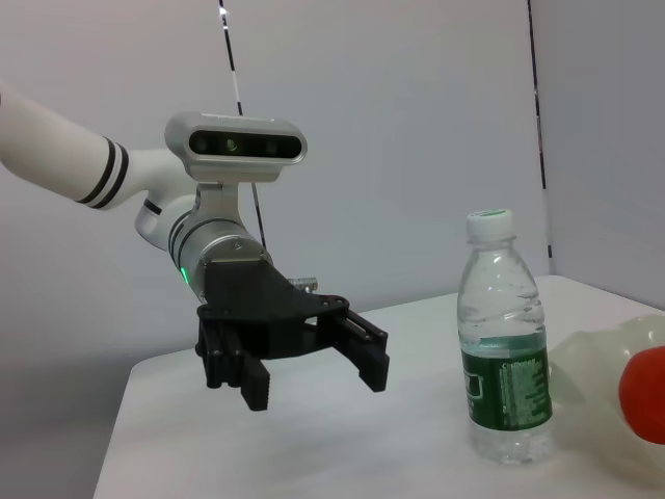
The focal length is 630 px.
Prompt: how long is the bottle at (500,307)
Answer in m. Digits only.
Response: 0.182

